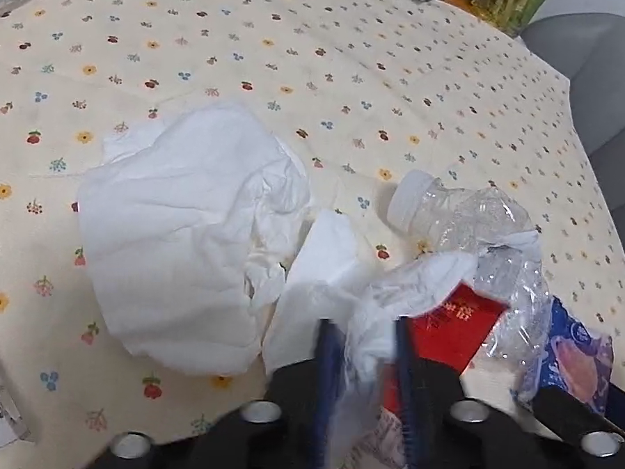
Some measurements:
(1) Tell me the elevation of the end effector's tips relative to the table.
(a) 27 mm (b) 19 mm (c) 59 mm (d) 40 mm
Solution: d
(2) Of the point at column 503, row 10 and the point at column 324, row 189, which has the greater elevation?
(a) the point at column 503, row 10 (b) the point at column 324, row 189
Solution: a
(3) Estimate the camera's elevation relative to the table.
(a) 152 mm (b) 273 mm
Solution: a
